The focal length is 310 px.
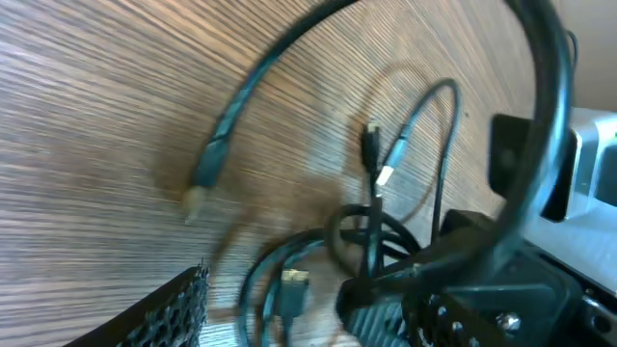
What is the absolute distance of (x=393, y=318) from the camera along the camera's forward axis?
124 mm

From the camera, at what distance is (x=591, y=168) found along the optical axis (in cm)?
11.5

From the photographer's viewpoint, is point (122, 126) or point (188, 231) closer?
point (122, 126)

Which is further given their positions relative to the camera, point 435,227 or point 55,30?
point 435,227

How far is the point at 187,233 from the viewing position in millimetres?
126

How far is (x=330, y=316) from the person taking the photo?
0.202 metres

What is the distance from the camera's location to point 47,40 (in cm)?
8.8

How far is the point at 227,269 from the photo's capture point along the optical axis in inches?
5.59

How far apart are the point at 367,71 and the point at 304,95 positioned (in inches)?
2.15

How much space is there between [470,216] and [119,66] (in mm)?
171

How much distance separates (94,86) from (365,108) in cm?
14.1

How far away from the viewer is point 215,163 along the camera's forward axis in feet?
0.424

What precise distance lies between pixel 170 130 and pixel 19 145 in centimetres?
4.2

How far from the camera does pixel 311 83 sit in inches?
6.27

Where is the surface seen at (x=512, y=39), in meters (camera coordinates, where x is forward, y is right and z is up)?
(0.367, 0.240, 0.160)

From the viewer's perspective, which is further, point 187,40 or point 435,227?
point 435,227

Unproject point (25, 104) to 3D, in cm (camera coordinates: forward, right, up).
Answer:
(8.7, -8.0, 1.9)

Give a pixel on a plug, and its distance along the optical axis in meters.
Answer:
(292, 287), 0.160 meters
